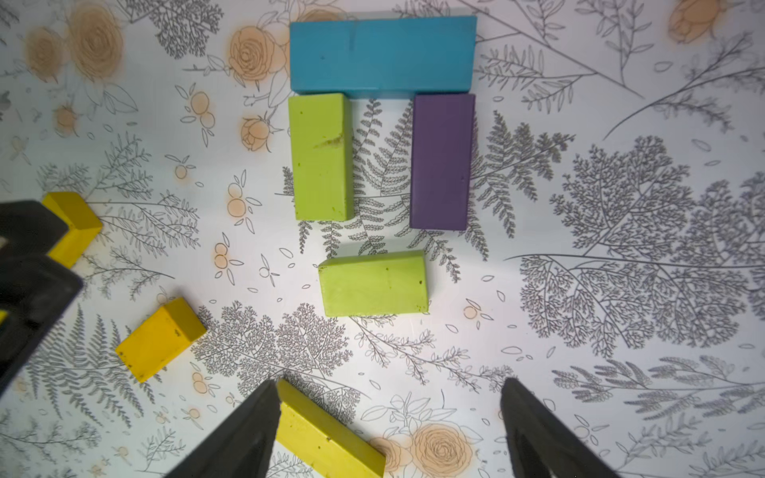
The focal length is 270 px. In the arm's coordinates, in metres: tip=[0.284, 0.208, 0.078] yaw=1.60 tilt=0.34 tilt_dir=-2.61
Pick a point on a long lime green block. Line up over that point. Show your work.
Long lime green block: at (322, 159)
Where the gripper would land: (406, 310)
Gap right in the picture ≈ -0.044 m
Gap up in the picture ≈ 0.081 m
Picture right, in the arm's axes = (cos(yaw), sin(yaw)) = (cos(1.60), sin(1.60)) = (-0.029, 1.000)
Picture up, in the arm's axes = (-sin(yaw), cos(yaw)) = (-1.000, -0.029)
Move = gap right × picture right + gap up × picture up = -0.044 × (-0.029, 1.000) + 0.081 × (-1.000, -0.029) = (-0.080, -0.046) m
Target = tip + move = (0.284, 0.208) + (-0.080, -0.046) = (0.204, 0.162) m
Distance to move = √((-0.080)² + (-0.046)²) = 0.092 m
Lined up before moving (within 0.02 m)? 0.092 ≥ 0.02, so no
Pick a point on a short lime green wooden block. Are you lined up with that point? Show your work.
Short lime green wooden block: at (375, 285)
Where the gripper would land: (406, 310)
Gap right in the picture ≈ -0.016 m
Gap up in the picture ≈ 0.019 m
Picture right, in the arm's axes = (cos(yaw), sin(yaw)) = (cos(1.60), sin(1.60)) = (-0.029, 1.000)
Picture up, in the arm's axes = (-sin(yaw), cos(yaw)) = (-1.000, -0.029)
Move = gap right × picture right + gap up × picture up = -0.016 × (-0.029, 1.000) + 0.019 × (-1.000, -0.029) = (-0.019, -0.017) m
Target = tip + move = (0.284, 0.208) + (-0.019, -0.017) = (0.265, 0.191) m
Distance to move = √((-0.019)² + (-0.017)²) = 0.025 m
Lined up (within 0.02 m)? 0.025 ≥ 0.02, so no
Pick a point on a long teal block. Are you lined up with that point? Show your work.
Long teal block: at (383, 55)
Where the gripper would land: (406, 310)
Gap right in the picture ≈ -0.011 m
Gap up in the picture ≈ 0.125 m
Picture right, in the arm's axes = (cos(yaw), sin(yaw)) = (cos(1.60), sin(1.60)) = (-0.029, 1.000)
Picture up, in the arm's axes = (-sin(yaw), cos(yaw)) = (-1.000, -0.029)
Move = gap right × picture right + gap up × picture up = -0.011 × (-0.029, 1.000) + 0.125 × (-1.000, -0.029) = (-0.125, -0.015) m
Target = tip + move = (0.284, 0.208) + (-0.125, -0.015) = (0.159, 0.193) m
Distance to move = √((-0.125)² + (-0.015)²) = 0.126 m
Lined up (within 0.02 m)? 0.126 ≥ 0.02, so no
